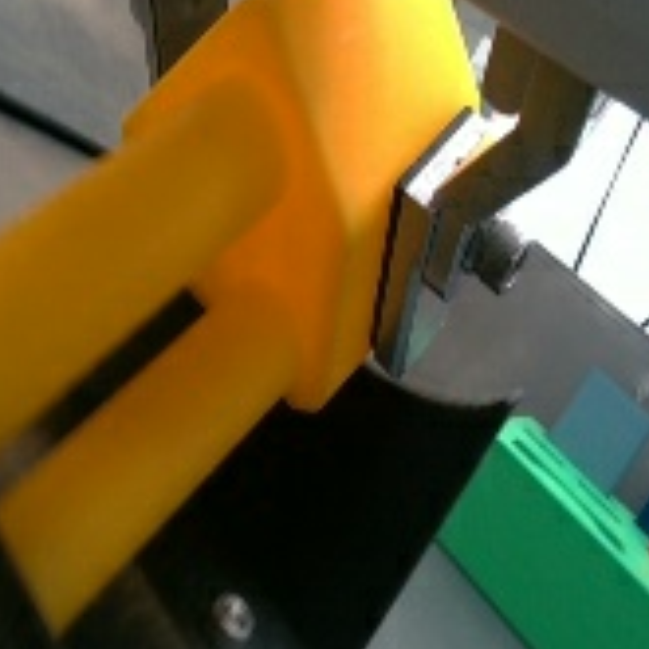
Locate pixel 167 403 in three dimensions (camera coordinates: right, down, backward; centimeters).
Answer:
(-2.8, 1.1, -10.7)

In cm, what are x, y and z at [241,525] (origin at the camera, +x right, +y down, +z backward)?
(-2.2, 4.0, -15.9)

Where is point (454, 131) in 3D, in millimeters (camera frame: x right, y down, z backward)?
(25, -28, -122)

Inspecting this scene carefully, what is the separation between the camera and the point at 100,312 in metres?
0.09

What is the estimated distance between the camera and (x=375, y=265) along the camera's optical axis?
0.12 m

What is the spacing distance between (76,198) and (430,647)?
180 mm

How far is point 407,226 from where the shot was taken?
11.4 cm

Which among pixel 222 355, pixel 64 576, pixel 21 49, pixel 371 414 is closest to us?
pixel 64 576

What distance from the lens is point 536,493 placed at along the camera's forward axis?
292 millimetres

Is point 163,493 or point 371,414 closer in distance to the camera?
point 163,493

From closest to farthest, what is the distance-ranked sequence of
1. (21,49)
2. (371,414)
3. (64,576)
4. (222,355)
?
(64,576) → (222,355) → (371,414) → (21,49)

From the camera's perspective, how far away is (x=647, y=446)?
0.52 meters

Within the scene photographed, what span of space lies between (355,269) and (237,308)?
0.93 inches

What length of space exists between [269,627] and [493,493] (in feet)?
0.59

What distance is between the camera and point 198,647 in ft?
0.41

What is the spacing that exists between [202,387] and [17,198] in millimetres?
186

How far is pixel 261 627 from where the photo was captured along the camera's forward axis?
144 mm

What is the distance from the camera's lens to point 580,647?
0.28 meters

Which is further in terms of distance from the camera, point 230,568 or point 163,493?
point 230,568

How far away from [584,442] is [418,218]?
1.248 ft

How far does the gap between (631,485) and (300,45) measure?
490mm

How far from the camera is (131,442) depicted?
0.337ft

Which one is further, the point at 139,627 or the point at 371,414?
the point at 371,414
